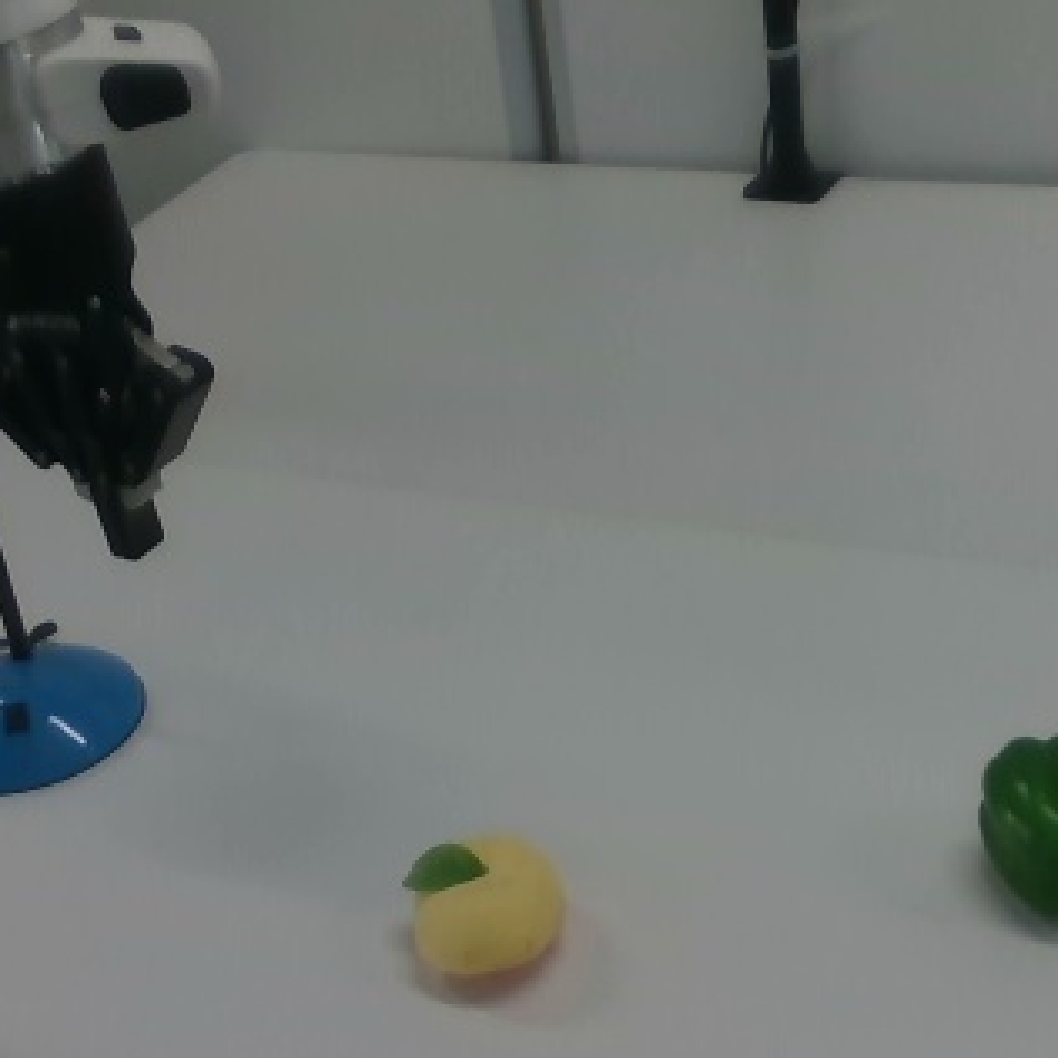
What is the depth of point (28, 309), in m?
0.79
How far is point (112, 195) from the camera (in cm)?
80.0
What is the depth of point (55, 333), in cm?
82.0
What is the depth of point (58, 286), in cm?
78.6
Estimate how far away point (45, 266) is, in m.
0.78
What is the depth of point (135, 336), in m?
0.81
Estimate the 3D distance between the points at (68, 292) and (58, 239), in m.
0.02
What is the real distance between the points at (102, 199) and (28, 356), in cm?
7.7
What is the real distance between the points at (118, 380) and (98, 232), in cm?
6.1
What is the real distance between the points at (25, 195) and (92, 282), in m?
0.04
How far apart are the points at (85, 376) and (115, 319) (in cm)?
3.1
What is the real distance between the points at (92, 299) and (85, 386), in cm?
4.1
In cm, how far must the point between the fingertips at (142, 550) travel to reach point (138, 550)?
1.2
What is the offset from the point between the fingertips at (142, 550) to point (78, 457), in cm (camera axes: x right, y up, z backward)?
-2.0, 3.9, 3.2
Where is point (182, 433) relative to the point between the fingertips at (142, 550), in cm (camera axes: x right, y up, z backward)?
2.5, 4.7, 4.4
